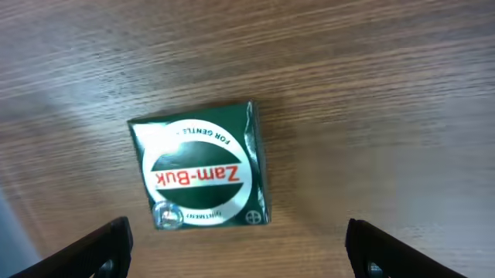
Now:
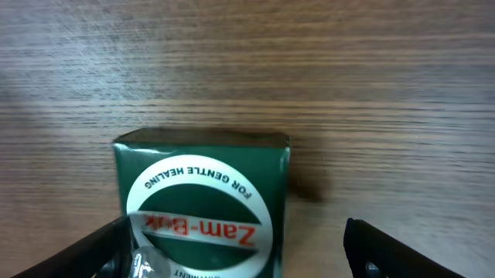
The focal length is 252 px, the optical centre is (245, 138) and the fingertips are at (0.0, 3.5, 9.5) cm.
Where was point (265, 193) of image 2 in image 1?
[239, 138]
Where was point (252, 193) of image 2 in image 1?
[230, 140]
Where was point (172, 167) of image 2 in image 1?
[170, 131]
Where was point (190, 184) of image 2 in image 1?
[185, 142]
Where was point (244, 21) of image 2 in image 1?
[207, 20]
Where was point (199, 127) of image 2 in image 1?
[190, 105]
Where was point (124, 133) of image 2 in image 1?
[135, 117]
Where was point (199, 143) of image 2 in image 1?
[188, 111]
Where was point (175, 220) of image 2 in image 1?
[179, 173]
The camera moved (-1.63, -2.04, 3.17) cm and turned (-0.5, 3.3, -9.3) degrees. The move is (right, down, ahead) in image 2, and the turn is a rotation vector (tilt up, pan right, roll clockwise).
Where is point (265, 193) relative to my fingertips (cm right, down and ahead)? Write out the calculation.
In image 1: (239, 138)
Lens distortion: small
Corrected for the turn = (239, 138) rotated by (0.5, -3.3, 9.3) degrees = (225, 134)
Shift in y = 134 - 193 = -59 px
Pixels from centre = 134 - 138 = -4 px
Depth = (focal length × move down - pixels from centre × move ahead) / shift = (252 × (-2.04) - (-4) × 3.17) / (-59) = (-514.08 - (-12.68)) / (-59) = -501.4 / (-59) = 8.5 cm
Right of the camera = (x - centre x) × depth / focal length = (265 - 245) × 8.5 / 252 = 0.7 cm
Down from the camera = (y - centre y) × depth / focal length = (193 - 138) × 8.5 / 252 = 1.9 cm
Offset = (right, down, depth) - fingertips = (0.7, 1.9, 8.5) - (0.0, 3.5, 9.5) = (0.7, -1.6, -1.0) cm
Between the fingers? no
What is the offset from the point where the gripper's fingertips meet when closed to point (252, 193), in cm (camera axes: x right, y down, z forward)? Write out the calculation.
In image 1: (230, 140)
Lens distortion: small
Corrected for the turn = (230, 140) rotated by (0.5, -3.3, 9.3) degrees = (215, 134)
Shift in y = 134 - 193 = -59 px
Pixels from centre = 134 - 138 = -4 px
Depth = (focal length × move down - pixels from centre × move ahead) / shift = (252 × (-2.04) - (-4) × 3.17) / (-59) = (-514.08 - (-12.68)) / (-59) = -501.4 / (-59) = 8.5 cm
Right of the camera = (x - centre x) × depth / focal length = (252 - 245) × 8.5 / 252 = 0.2 cm
Down from the camera = (y - centre y) × depth / focal length = (193 - 138) × 8.5 / 252 = 1.9 cm
Offset = (right, down, depth) - fingertips = (0.2, 1.9, 8.5) - (0.0, 3.5, 9.5) = (0.2, -1.6, -1.0) cm
Between the fingers? no
